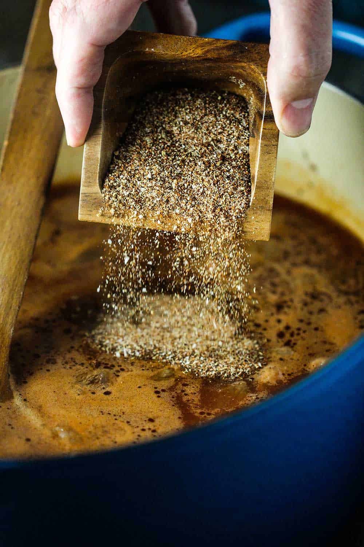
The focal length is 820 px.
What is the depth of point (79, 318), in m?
0.390
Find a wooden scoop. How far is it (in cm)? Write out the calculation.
Pixel: (186, 69)
Endpoints: (95, 103), (273, 118)
Apparent size = √((273 - 95)² + (118 - 103)²) = 179 px
True size ≈ 7.3 cm
Depth = focal length × true size / apparent size = 820 × 7.3 / 179 = 33.4 cm
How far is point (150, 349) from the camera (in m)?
0.364
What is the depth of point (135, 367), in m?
0.356
